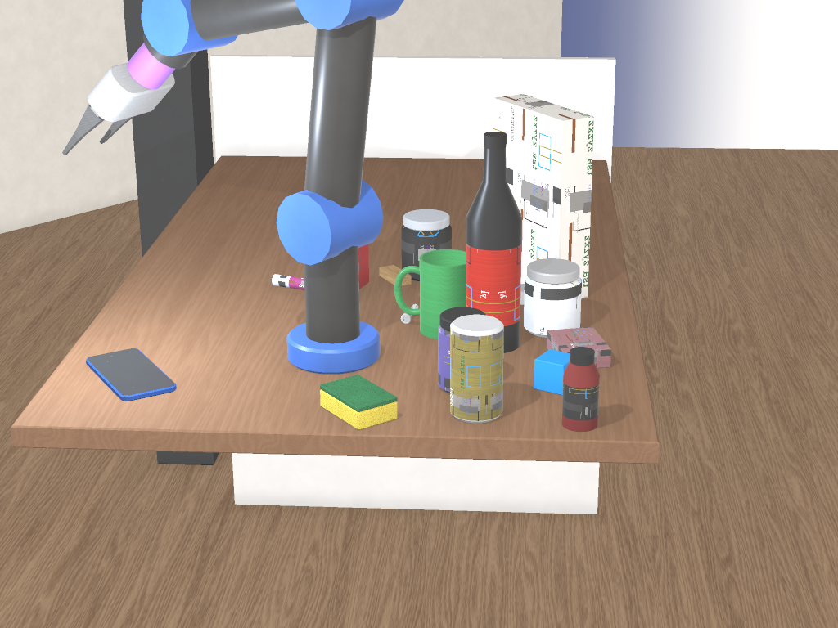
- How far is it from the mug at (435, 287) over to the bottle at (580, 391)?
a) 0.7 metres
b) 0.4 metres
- b
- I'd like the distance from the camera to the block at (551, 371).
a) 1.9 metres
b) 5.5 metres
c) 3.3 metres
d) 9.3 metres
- a
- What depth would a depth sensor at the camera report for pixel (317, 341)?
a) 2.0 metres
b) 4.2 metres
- a
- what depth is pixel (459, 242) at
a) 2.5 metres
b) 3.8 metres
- a
